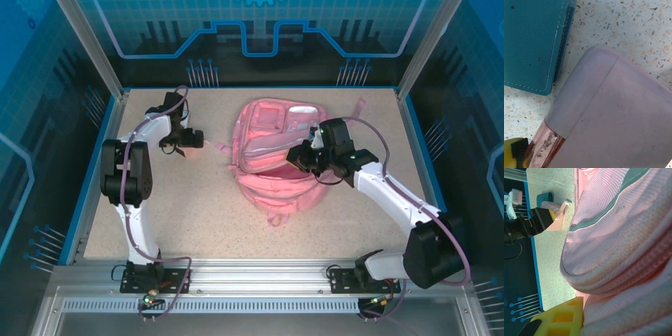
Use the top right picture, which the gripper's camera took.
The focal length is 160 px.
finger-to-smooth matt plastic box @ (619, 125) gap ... 0.9 inches.
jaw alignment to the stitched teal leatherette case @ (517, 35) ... Left 2.3 inches, then up 2.2 inches.
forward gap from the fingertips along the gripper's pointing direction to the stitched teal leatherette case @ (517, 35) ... 1.5 inches.
